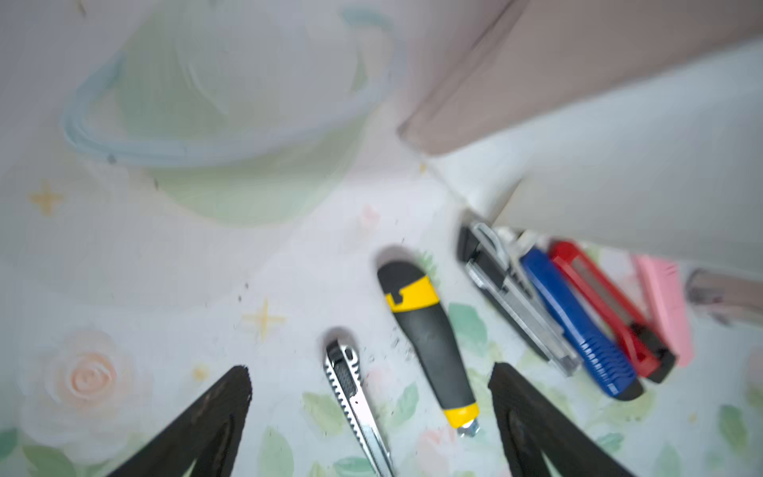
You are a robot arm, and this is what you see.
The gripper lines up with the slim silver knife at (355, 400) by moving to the left.
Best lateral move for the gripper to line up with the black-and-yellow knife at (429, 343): right.
